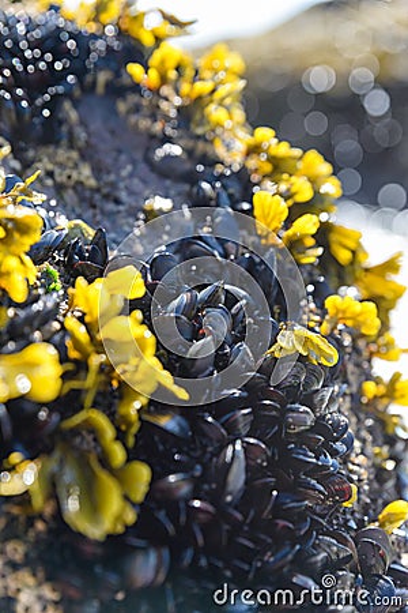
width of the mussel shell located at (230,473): 2.0 cm.
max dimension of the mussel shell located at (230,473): 4.2 cm.
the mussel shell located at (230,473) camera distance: 74.8 cm.
